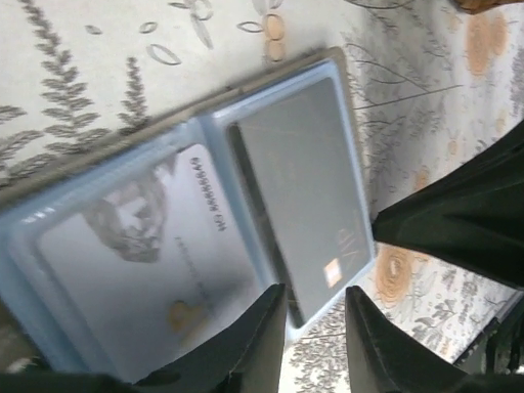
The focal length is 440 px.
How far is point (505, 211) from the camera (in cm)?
20.4
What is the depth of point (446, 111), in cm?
27.8
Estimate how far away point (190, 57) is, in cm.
13.6
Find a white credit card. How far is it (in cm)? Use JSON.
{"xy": [146, 258], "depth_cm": 11.9}
